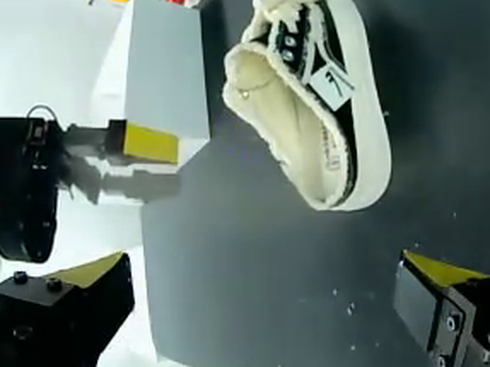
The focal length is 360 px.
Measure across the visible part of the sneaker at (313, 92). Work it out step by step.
Real span ~ 12.9 cm
Opposite edges: (230, 111), (374, 80)
Span in the image = sqrt((374 - 230)**2 + (111 - 80)**2) = 147 px
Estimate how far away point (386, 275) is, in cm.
27.0
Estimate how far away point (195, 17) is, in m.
0.68
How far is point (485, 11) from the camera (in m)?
0.22
